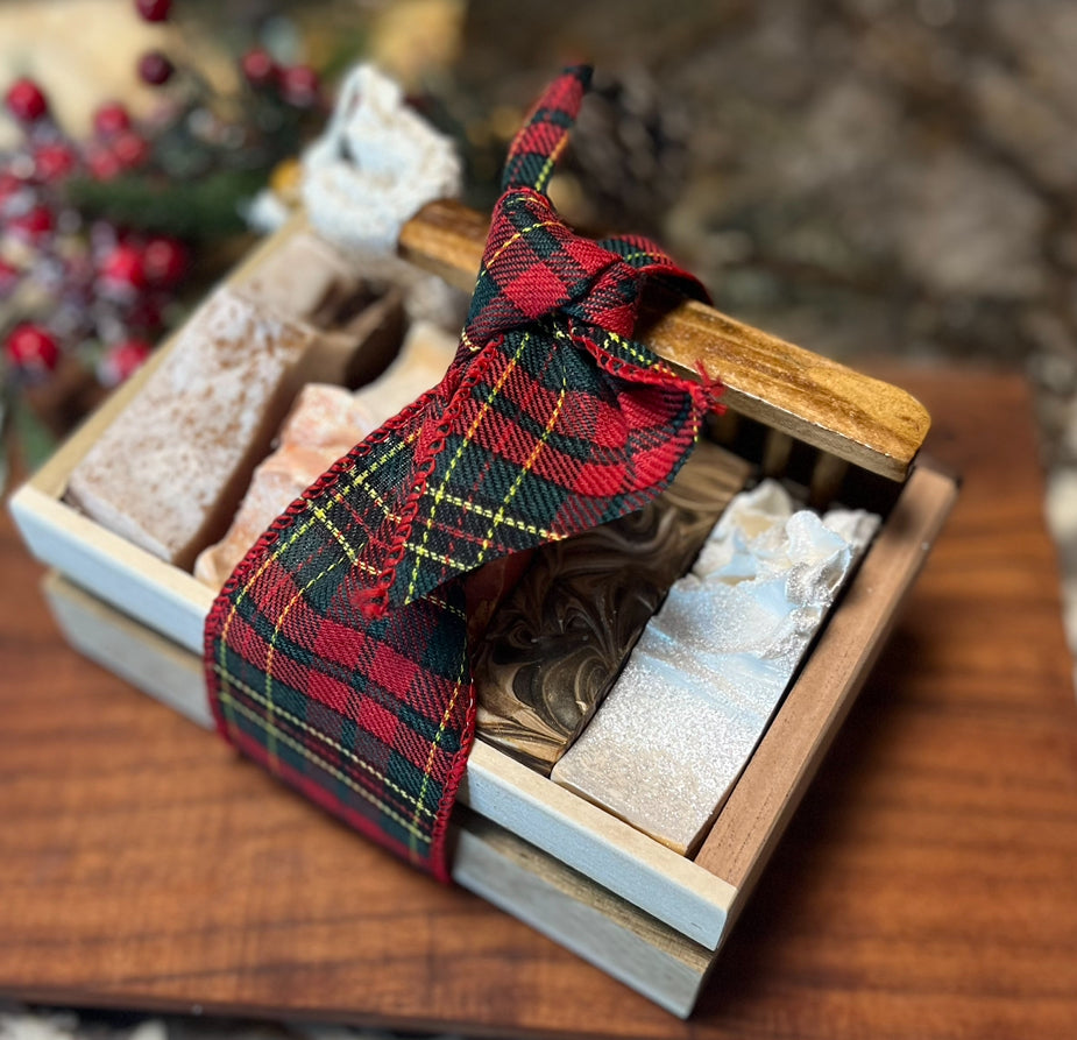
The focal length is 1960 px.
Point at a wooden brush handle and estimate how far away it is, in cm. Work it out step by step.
Location: (725, 354)
Opposite edges: (409, 224), (921, 443)
Size in pixels = √((921 − 409)² + (443 − 224)²) = 557 px
Actual size ≈ 13.9 cm
Distance = focal length × actual size ÷ size in pixels = 1960 × 13.9 ÷ 557 = 48.9 cm
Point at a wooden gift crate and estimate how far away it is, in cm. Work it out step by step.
Location: (508, 797)
Opposite edges: (61, 622), (878, 650)
Size in pixels = √((878 − 61)² + (650 − 622)²) = 817 px
Actual size ≈ 21.1 cm
Distance = focal length × actual size ÷ size in pixels = 1960 × 21.1 ÷ 817 = 50.6 cm
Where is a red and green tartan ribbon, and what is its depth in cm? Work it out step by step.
Location: (450, 510)
Opposite edges: (292, 784), (589, 73)
Size in pixels = √((589 − 292)² + (784 − 73)²) = 771 px
Actual size ≈ 19.1 cm
Distance = focal length × actual size ÷ size in pixels = 1960 × 19.1 ÷ 771 = 48.6 cm
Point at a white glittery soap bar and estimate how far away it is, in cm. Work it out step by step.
Location: (713, 666)
Opposite edges: (618, 813), (810, 513)
Size in pixels = √((810 − 618)² + (813 − 513)²) = 356 px
Actual size ≈ 9.0 cm
Distance = focal length × actual size ÷ size in pixels = 1960 × 9.0 ÷ 356 = 49.6 cm
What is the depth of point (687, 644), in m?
0.503
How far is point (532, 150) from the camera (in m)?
0.501
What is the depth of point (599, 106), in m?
0.650
